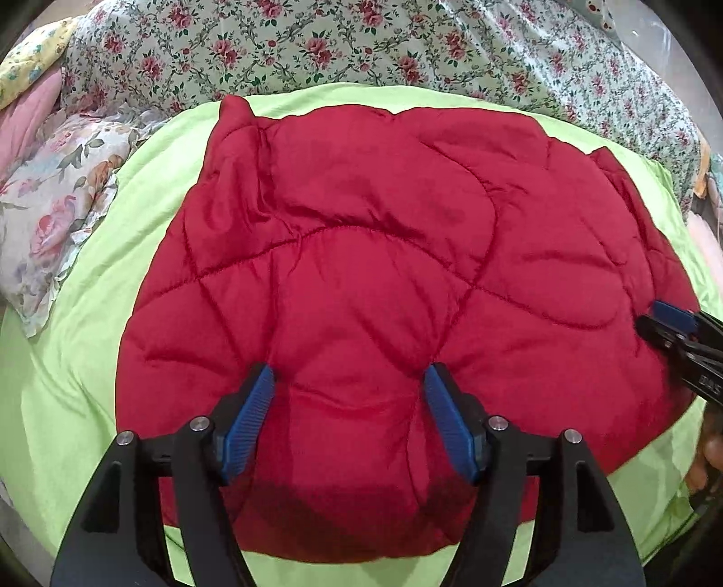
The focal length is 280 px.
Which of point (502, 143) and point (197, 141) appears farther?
point (197, 141)

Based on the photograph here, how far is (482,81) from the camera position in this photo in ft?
1.082

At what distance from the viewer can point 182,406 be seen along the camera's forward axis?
0.310 ft

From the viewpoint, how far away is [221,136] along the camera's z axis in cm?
14.8

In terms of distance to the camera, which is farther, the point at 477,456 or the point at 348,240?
the point at 348,240

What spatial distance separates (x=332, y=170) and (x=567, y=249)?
13.8cm

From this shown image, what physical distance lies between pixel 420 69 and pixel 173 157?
392mm

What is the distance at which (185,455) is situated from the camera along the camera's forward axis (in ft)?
0.179

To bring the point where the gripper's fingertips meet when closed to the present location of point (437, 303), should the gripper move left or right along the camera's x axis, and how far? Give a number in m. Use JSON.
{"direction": "right", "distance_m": 0.039}

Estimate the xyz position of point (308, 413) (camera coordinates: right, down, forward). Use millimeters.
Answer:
(-16, 47, 105)

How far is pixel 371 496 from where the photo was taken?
87 millimetres

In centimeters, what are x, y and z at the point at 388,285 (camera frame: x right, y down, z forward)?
(1.7, -0.5, 12.0)

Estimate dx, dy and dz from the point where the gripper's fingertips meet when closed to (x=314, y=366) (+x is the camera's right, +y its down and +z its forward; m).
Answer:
(-0.014, -0.006, -0.020)

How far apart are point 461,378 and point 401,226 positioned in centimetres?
7.5

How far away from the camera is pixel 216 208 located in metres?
0.129

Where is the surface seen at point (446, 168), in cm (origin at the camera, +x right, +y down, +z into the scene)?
(5.8, -7.7, 14.8)

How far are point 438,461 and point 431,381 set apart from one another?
3.3cm

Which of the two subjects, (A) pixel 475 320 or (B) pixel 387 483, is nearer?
(B) pixel 387 483

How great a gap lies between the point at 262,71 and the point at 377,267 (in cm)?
40.7

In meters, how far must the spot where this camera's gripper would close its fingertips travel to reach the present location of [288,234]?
0.072

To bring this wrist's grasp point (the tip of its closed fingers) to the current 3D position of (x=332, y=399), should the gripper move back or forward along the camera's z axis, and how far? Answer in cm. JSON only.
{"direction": "back", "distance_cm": 2.4}

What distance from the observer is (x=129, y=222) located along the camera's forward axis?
0.253 metres

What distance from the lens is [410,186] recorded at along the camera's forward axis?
13.9 cm

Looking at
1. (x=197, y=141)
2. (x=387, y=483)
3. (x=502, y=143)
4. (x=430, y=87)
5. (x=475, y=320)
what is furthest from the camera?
(x=430, y=87)

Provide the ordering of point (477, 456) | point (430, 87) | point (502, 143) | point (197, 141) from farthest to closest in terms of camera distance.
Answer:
point (430, 87) > point (197, 141) > point (502, 143) > point (477, 456)

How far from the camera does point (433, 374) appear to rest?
9.9cm

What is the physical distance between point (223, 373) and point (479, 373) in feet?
0.353
